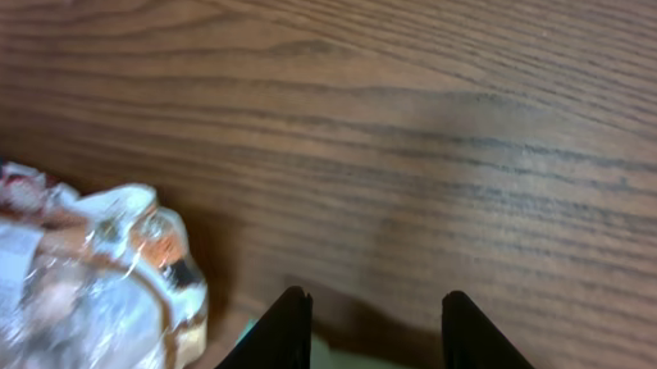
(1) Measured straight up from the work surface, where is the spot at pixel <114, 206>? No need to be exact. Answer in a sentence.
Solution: Its height is 2 cm.
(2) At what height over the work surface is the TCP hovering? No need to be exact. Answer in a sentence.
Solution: The drop is 8 cm.
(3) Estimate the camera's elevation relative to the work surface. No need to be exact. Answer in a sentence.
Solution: It's 18 cm up.
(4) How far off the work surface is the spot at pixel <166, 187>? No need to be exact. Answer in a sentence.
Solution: Its height is 0 cm.
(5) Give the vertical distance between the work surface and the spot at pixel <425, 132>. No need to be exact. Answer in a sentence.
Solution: Its height is 0 cm.
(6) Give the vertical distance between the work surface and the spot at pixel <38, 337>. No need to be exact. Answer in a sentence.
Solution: It's 2 cm up.
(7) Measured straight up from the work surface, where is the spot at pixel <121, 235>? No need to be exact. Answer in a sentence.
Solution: Its height is 2 cm.
